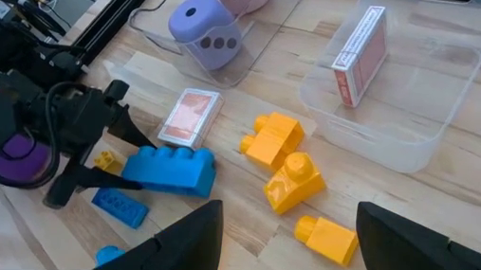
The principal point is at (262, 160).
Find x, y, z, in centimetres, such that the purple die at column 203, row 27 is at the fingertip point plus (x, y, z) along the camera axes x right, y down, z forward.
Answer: (-9.2, -20.1, 31.4)
